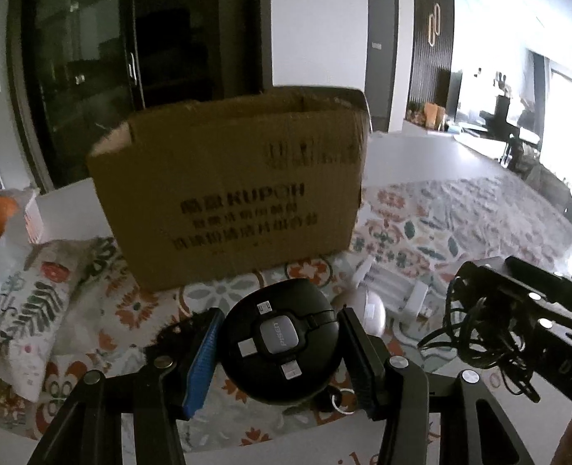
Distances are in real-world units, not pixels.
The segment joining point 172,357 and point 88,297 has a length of 242 millimetres.
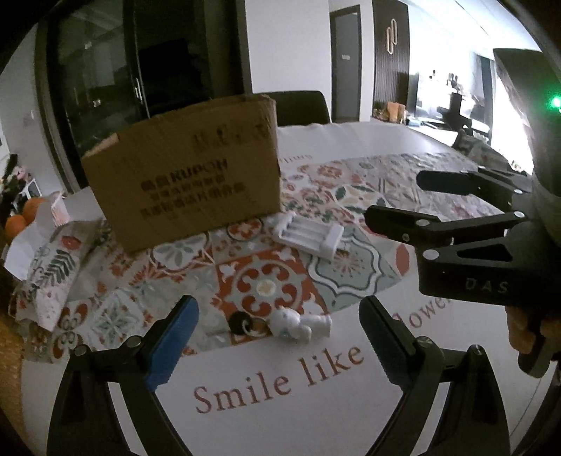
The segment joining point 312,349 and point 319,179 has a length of 285 millimetres.
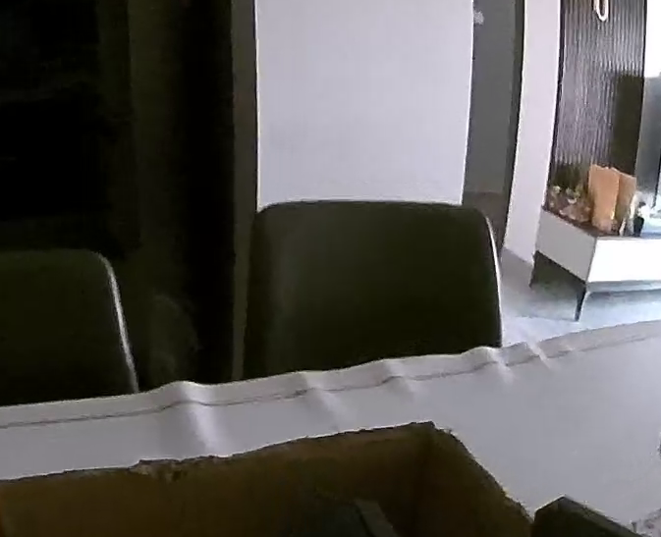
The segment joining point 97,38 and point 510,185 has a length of 2281 millimetres.
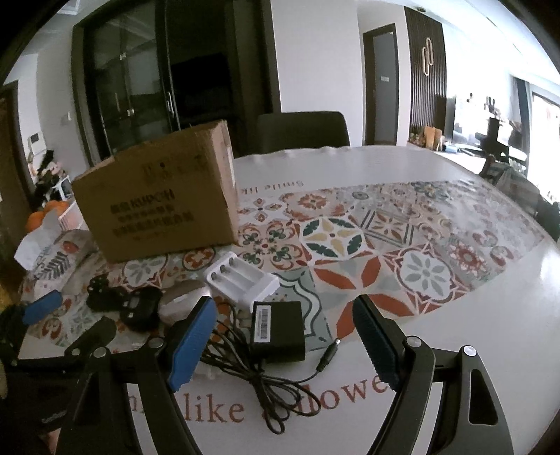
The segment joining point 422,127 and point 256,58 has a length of 2194 millimetres.
